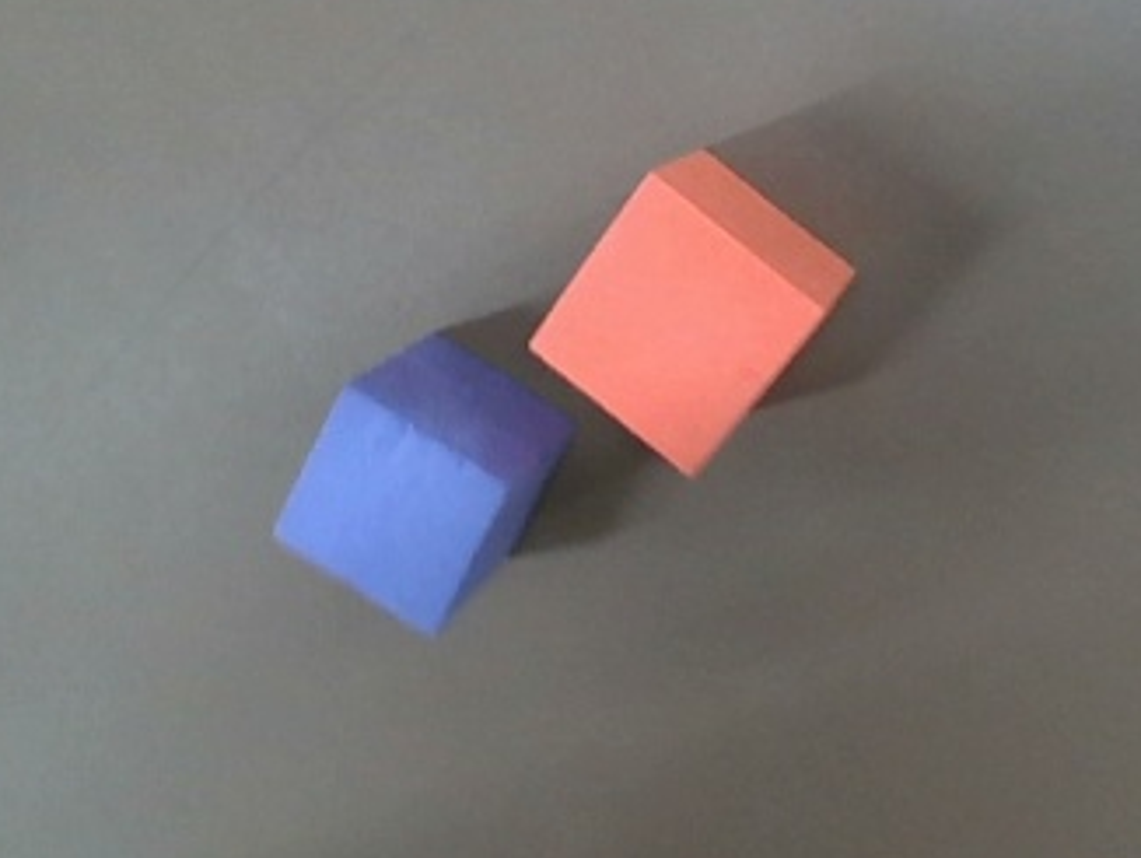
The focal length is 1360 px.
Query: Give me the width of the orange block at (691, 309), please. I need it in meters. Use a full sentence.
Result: The span of the orange block at (691, 309) from edge to edge is 0.060 meters.
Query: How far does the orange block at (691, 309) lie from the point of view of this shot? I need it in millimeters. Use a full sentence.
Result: The estimated depth of the orange block at (691, 309) from the camera is 367 millimeters.
